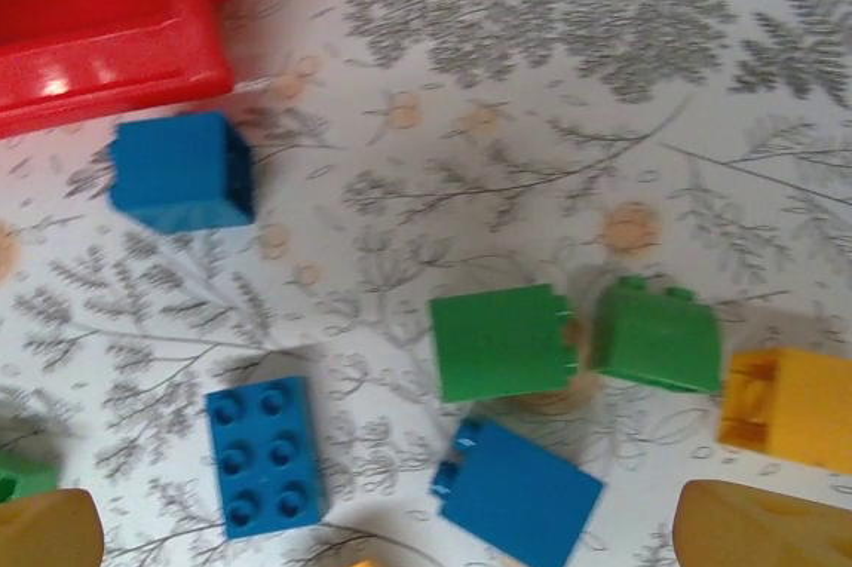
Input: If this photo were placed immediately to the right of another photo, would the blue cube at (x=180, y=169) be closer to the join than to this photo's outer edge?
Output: yes
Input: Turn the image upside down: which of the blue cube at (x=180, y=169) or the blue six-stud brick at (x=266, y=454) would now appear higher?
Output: the blue six-stud brick
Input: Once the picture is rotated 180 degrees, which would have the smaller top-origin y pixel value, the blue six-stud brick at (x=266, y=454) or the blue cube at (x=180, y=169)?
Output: the blue six-stud brick
